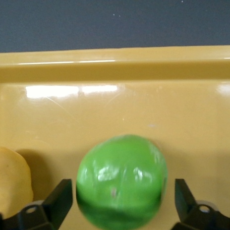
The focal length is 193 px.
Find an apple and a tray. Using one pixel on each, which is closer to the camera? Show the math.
Apple: at (121, 179), depth ≈ 13.0 cm
Tray: at (121, 109), depth ≈ 19.9 cm
Comparison: 13.0 < 19.9
Answer: apple
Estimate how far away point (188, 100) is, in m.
0.193
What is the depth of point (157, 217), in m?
0.196
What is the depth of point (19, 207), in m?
0.161
